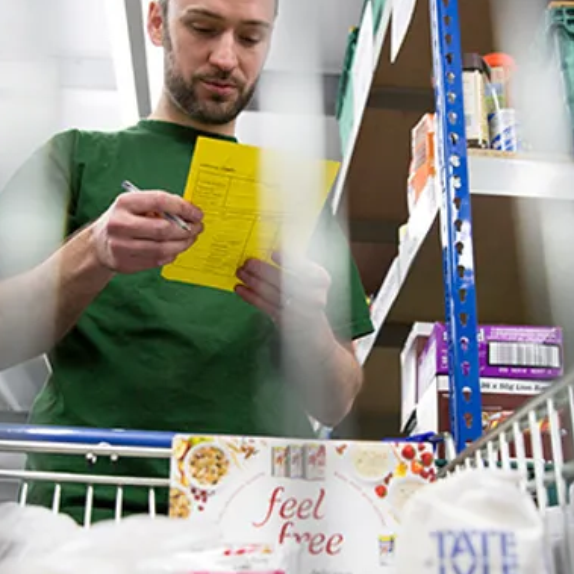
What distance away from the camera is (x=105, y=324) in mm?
1265

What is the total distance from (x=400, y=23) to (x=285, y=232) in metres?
0.91

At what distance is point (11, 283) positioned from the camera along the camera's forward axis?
3.96 feet

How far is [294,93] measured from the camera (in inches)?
151

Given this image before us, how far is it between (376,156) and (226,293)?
1.15 meters

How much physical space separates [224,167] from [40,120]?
3267 millimetres

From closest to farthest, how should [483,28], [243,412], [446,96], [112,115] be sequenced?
[243,412] → [446,96] → [483,28] → [112,115]

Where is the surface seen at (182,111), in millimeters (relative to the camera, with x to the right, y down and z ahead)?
(-173, -288, 1491)

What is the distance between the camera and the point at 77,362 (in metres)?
1.26

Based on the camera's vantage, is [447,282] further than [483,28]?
No

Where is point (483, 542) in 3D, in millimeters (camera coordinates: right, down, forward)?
(117, 152, 531)

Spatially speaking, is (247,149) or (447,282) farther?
(447,282)

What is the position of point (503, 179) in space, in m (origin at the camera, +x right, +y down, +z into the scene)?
(0.35, -0.17, 1.50)

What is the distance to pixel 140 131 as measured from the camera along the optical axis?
148 cm

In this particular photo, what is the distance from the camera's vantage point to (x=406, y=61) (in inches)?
79.6

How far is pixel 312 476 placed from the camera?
3.07ft

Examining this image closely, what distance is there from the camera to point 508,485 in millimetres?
558

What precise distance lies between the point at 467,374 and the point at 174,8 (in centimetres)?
75

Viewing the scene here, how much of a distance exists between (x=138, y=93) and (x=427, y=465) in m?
2.42

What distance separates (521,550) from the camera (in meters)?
0.53

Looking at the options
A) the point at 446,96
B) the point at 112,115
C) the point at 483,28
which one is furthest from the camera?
the point at 112,115

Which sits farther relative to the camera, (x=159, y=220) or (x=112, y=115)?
(x=112, y=115)

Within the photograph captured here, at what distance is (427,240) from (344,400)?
45cm
